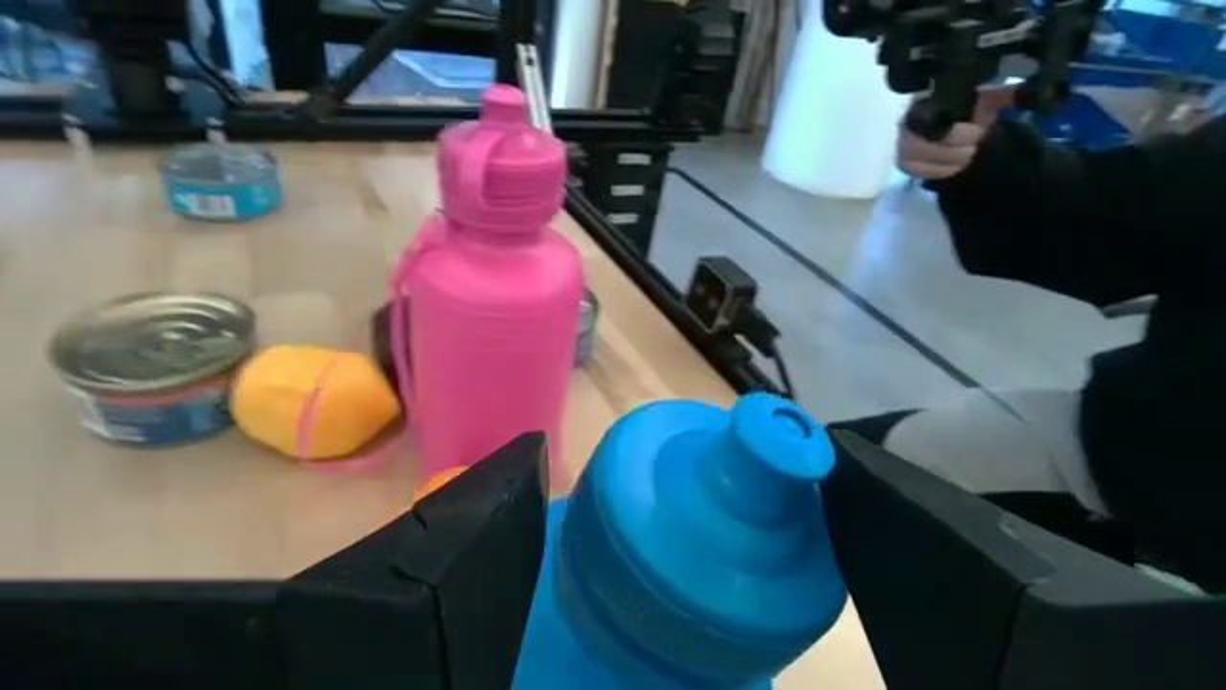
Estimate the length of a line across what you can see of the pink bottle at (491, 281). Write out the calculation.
Real size ≈ 7.4 cm
Endpoints: (393, 281), (581, 281)
Size in the image = 581 - 393 = 188 px
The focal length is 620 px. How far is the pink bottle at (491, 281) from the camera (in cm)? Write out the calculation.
Depth = focal length · real size / size in the image = 620 · 7.4 / 188 = 24.4 cm
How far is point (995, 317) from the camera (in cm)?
220.1
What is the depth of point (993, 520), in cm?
7.2
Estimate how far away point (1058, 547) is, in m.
0.07
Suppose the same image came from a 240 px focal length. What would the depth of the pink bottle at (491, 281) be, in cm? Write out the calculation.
Depth = focal length · real size / size in the image = 240 · 7.4 / 188 = 9.4 cm
